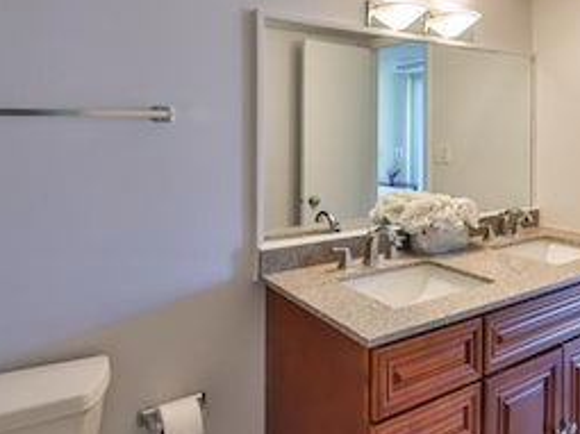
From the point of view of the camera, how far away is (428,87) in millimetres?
2117

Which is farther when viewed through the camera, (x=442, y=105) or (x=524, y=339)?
(x=442, y=105)

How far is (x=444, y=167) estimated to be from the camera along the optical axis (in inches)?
88.0

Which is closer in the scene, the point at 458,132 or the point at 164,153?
the point at 164,153

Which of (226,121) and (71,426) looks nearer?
(71,426)

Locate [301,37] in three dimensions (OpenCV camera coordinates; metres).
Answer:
(0.05, -0.68, 1.75)

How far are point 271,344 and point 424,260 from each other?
661 mm

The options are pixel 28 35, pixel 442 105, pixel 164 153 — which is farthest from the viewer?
pixel 442 105

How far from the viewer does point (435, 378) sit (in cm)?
143

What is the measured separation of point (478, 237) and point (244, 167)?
1.18 metres

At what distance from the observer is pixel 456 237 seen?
6.62 feet

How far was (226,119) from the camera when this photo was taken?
1.65 m

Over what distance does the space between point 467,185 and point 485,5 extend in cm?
88

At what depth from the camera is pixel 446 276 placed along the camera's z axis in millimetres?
1898

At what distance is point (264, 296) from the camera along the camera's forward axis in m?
1.82

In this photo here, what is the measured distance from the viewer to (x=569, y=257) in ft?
7.32

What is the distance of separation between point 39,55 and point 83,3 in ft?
0.64

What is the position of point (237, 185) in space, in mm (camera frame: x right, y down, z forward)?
(-169, -130, 1716)

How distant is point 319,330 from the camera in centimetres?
151

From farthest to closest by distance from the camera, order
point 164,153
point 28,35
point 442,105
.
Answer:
point 442,105 → point 164,153 → point 28,35

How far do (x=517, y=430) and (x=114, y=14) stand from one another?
1.77m

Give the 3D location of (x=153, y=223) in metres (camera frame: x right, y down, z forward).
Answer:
(-0.41, 0.00, 1.60)

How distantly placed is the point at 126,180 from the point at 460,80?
1.56 meters
